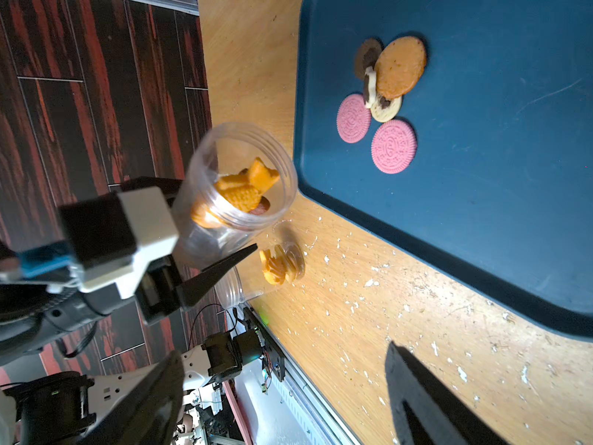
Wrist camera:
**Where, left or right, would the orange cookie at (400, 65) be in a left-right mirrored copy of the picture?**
left

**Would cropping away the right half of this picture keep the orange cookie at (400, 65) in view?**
no

